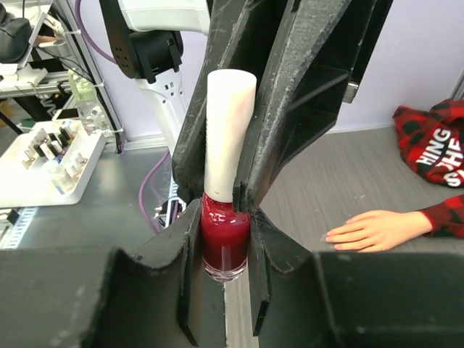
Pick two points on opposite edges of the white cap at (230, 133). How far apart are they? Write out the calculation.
Physical size ≈ 4.6 cm
Edge pixels: (228, 202), (232, 70)
Size in pixels = √((232 - 228)² + (202 - 70)²) = 132 px
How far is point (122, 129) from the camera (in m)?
0.84
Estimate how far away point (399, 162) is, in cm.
72.5
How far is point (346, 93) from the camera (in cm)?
14.1
